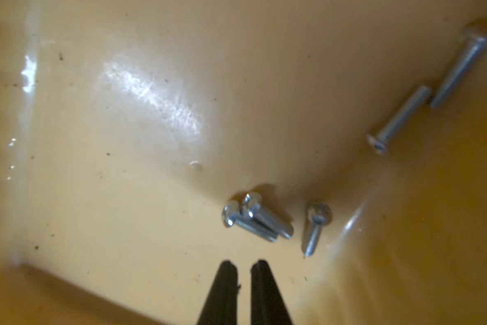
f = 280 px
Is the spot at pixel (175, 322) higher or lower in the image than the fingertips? Lower
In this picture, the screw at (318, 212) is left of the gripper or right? Right
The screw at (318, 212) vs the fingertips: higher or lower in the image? Higher
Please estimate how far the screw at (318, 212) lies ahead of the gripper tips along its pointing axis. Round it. Around 2 centimetres
